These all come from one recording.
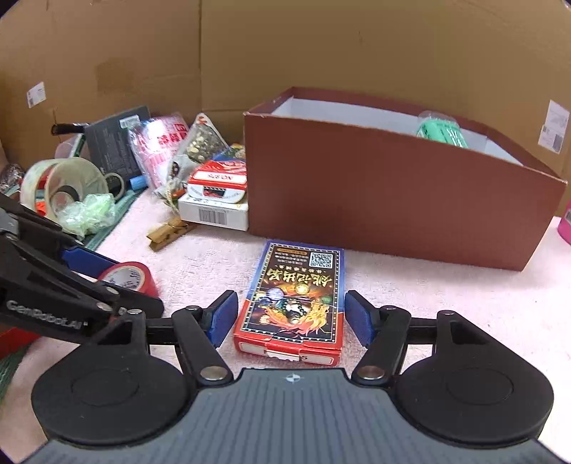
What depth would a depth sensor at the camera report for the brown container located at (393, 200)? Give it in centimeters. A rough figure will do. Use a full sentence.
The camera's distance to the brown container located at (393, 200) comes out to 17 cm.
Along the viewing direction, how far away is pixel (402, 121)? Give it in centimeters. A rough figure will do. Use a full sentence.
The camera's distance to pixel (402, 121) comes out to 31 cm.
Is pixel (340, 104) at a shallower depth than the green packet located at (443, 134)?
no
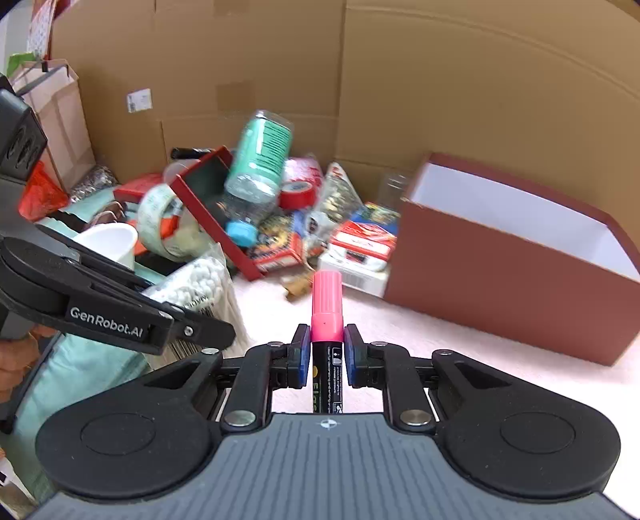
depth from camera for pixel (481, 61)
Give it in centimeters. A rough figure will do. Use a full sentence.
The camera sees pixel (481, 61) at a depth of 27 cm.
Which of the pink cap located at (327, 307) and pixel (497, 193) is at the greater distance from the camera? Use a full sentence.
Of the pink cap located at (327, 307) and pixel (497, 193), the more remote from the camera is pixel (497, 193).
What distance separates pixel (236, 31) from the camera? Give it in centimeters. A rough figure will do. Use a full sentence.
The distance between the lens and pixel (236, 31) is 33 cm.
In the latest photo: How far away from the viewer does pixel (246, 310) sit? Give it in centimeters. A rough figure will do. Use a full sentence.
Pixel (246, 310) lies at roughly 28 cm from the camera.
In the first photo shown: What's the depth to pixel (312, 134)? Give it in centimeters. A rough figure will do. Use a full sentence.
Pixel (312, 134) is at a depth of 16 cm.
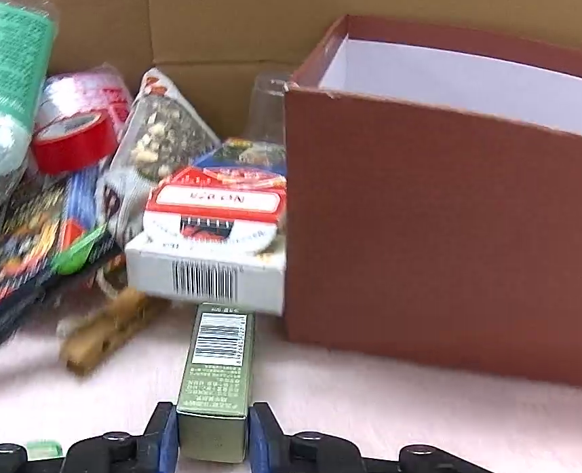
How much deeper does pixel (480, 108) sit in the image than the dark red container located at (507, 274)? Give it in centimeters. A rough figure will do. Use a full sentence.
The depth gap between the dark red container located at (507, 274) and the farther pixel (480, 108) is 15 cm.
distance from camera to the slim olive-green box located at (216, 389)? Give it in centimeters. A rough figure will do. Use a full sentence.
The camera is separated from the slim olive-green box located at (216, 389) by 14 cm.
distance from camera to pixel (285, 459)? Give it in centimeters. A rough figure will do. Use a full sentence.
From where the picture was taken, pixel (285, 459) is about 10 cm away.
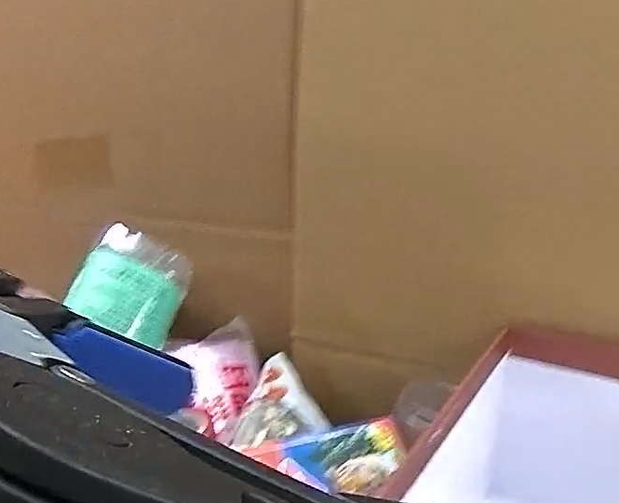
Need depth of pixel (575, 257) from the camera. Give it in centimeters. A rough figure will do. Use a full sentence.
Looking through the camera, pixel (575, 257) is about 29 cm away.
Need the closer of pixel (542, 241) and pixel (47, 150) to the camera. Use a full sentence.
Of pixel (542, 241) and pixel (47, 150), the lower depth value goes to pixel (542, 241).
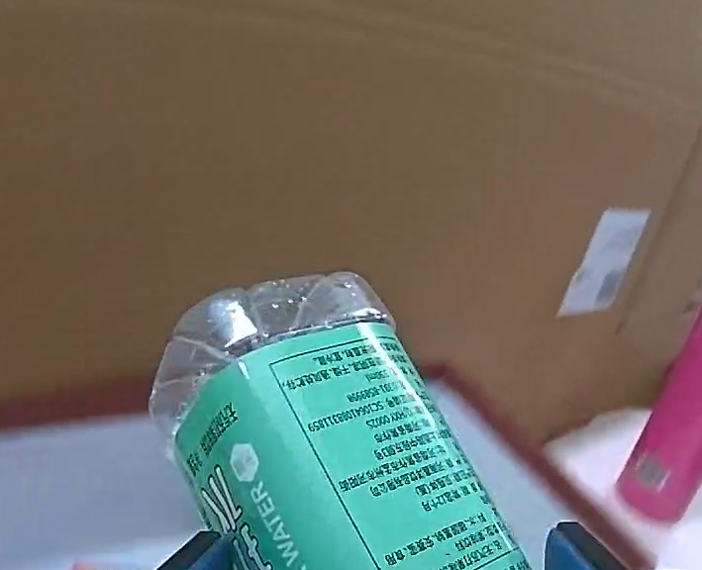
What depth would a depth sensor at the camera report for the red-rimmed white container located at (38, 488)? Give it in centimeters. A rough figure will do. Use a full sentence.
The picture puts the red-rimmed white container located at (38, 488) at a depth of 35 cm.
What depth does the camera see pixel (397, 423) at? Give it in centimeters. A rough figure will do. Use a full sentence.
Pixel (397, 423) appears at a camera distance of 14 cm.
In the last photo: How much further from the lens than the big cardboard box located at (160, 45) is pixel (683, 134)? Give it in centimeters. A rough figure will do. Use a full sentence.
Subtracting the depth of the big cardboard box located at (160, 45) from that of pixel (683, 134) gives 28 cm.
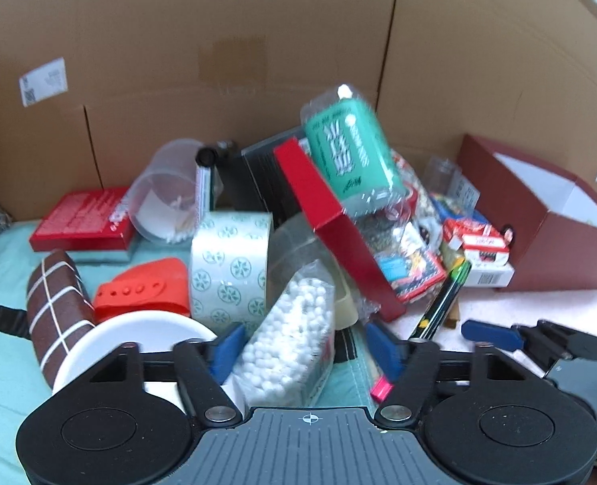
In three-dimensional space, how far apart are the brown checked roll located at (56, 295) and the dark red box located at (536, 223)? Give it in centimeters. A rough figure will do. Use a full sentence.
The distance separating the brown checked roll located at (56, 295) and the dark red box located at (536, 223) is roughly 44 cm.
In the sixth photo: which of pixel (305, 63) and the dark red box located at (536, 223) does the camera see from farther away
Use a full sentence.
For pixel (305, 63) versus the dark red box located at (536, 223), the deeper object is pixel (305, 63).
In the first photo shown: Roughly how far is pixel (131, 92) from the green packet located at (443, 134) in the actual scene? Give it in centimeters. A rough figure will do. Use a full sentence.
Taking depth into account, pixel (131, 92) and the green packet located at (443, 134) are 44 cm apart.
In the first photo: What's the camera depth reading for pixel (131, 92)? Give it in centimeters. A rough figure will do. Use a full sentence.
The camera's distance to pixel (131, 92) comes out to 31 cm.
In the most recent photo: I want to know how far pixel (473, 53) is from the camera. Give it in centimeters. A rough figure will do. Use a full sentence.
As far as I can tell, pixel (473, 53) is 28 cm from the camera.
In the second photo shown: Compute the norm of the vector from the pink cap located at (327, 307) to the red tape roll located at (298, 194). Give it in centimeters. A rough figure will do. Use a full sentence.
The estimated distance from the red tape roll located at (298, 194) to the pink cap located at (327, 307) is 20 cm.
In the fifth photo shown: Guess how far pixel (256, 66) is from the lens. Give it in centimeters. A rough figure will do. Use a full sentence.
The estimated depth of pixel (256, 66) from the camera is 33 cm.
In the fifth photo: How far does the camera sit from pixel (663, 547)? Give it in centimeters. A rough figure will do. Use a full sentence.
Pixel (663, 547) appears at a camera distance of 53 cm.
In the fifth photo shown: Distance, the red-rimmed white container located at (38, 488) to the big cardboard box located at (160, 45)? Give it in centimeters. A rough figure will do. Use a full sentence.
distance from the red-rimmed white container located at (38, 488) to the big cardboard box located at (160, 45) is roughly 22 cm
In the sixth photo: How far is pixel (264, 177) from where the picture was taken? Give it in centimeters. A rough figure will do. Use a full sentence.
The camera is separated from pixel (264, 177) by 26 cm.
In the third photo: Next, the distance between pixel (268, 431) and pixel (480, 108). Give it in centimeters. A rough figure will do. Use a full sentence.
Measured point to point, pixel (268, 431) and pixel (480, 108) are 29 cm apart.
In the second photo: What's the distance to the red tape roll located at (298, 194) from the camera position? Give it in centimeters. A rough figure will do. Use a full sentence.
The z-distance from the camera to the red tape roll located at (298, 194) is 31 cm.
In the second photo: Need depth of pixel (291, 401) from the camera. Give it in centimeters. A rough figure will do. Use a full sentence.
Relative to the camera, pixel (291, 401) sits at a depth of 20 cm.
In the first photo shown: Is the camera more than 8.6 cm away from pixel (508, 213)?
yes
